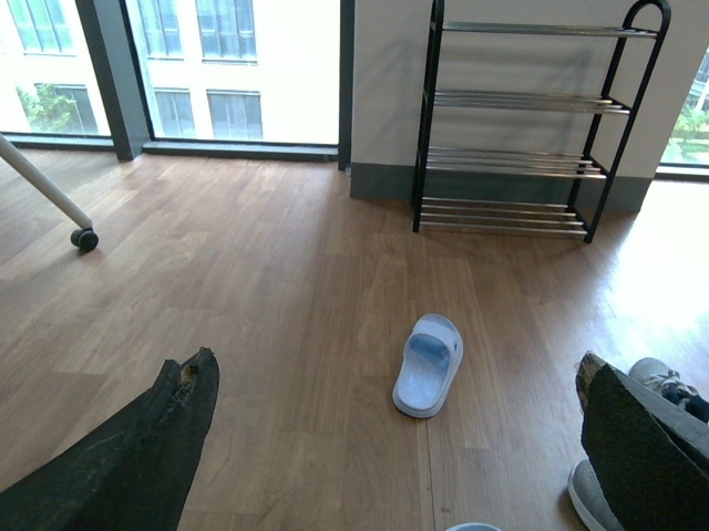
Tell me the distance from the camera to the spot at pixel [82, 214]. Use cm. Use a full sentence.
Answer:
The estimated depth of the spot at pixel [82, 214] from the camera is 115.4cm.
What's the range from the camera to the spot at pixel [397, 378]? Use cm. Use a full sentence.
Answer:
In this image, the depth of the spot at pixel [397, 378] is roughly 77.5cm.
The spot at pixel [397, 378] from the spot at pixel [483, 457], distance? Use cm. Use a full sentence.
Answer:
The direct distance between the spot at pixel [397, 378] and the spot at pixel [483, 457] works out to 19.3cm.
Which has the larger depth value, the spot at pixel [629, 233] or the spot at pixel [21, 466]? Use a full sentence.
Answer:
Of the spot at pixel [629, 233] and the spot at pixel [21, 466], the one farther from the camera is the spot at pixel [629, 233].
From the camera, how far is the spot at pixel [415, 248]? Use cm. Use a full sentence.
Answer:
The photo places the spot at pixel [415, 248] at a depth of 115.2cm.
